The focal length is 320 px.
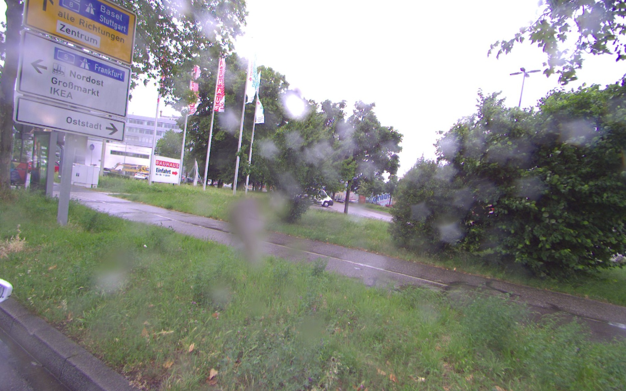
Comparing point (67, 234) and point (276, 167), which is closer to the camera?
point (67, 234)

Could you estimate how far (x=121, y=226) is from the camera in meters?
7.35

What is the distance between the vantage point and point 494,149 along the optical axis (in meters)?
7.99

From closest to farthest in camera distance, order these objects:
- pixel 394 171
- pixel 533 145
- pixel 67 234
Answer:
pixel 67 234 < pixel 533 145 < pixel 394 171

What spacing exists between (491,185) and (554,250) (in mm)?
2238

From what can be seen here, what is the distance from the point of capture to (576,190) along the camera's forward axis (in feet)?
22.9

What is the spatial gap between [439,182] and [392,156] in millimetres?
12347

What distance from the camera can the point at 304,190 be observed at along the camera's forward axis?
1306 cm

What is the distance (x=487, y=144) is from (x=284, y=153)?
6.97 meters

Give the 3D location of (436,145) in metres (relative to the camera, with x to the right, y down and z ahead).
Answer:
(3.91, -1.82, 10.30)

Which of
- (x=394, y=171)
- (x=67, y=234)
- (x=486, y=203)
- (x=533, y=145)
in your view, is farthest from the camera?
(x=394, y=171)

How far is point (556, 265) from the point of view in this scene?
8.31m

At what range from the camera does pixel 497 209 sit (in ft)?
26.9

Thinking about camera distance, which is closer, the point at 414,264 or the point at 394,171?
the point at 414,264

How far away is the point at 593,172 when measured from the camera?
7106mm

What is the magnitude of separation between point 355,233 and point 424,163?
3440mm

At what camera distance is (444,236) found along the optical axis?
9.20m

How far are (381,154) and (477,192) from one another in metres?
10.0

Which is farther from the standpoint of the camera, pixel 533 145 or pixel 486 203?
pixel 486 203

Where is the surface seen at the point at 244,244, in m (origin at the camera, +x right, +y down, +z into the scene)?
(-1.83, 1.01, 8.41)

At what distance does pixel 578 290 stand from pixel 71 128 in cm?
1158

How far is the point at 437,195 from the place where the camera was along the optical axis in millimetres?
9185

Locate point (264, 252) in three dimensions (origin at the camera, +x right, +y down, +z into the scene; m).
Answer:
(-1.20, 1.11, 7.78)
